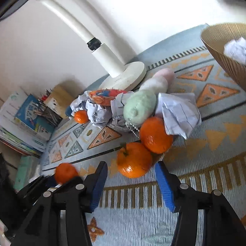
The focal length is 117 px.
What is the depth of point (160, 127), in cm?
11.4
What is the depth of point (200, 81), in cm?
15.2
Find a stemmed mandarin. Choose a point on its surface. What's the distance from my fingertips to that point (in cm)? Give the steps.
Where the fingertips would meet: pixel (131, 166), depth ~ 12.9 cm
Stemmed mandarin: pixel (134, 160), depth ~ 11.2 cm
Forward = object depth - fingertip depth = 11.2 - 12.9 = -1.7 cm
Right of the fingertips ~ 0.3 cm
Down from the fingertips ~ -1.1 cm
Straight-line distance = sqrt(forward**2 + right**2 + down**2) = sqrt((-1.7)**2 + 0.3**2 + (-1.1)**2) = 2.0 cm
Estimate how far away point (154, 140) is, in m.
0.11
